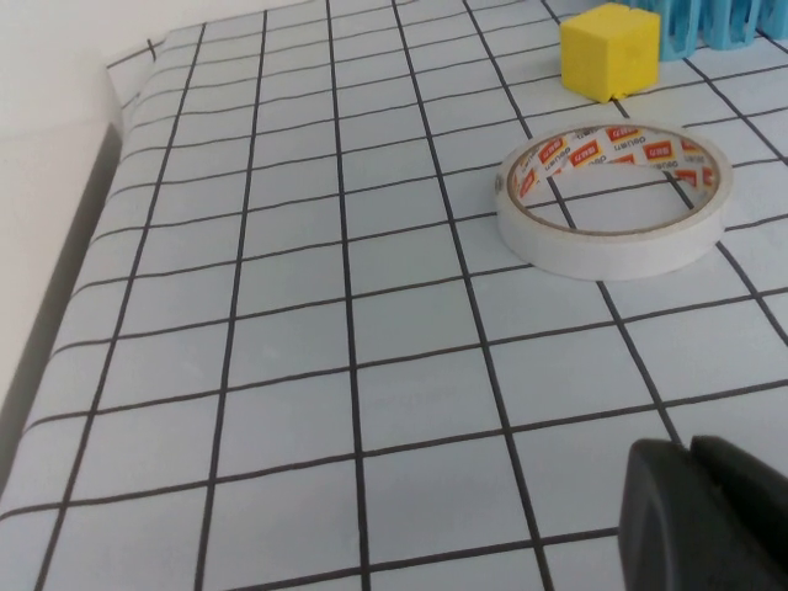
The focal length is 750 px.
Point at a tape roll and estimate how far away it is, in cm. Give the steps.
Position in the image: (666, 246)
Edge pixels: (496, 200), (727, 200)
Size in pixels = 727 - 496 = 231 px
Actual size ≈ 8.6 cm
Distance from the camera = focal length × actual size / size in pixels = 750 × 8.6 / 231 = 27.9 cm
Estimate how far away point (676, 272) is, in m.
0.28
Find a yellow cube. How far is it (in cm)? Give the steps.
Position in the image: (611, 42)
Edge pixels: (562, 52), (658, 52)
Size in pixels = 658 - 562 = 96 px
Actual size ≈ 4.7 cm
Distance from the camera = focal length × actual size / size in pixels = 750 × 4.7 / 96 = 36.7 cm
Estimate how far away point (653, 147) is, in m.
0.33
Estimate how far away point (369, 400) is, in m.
0.26
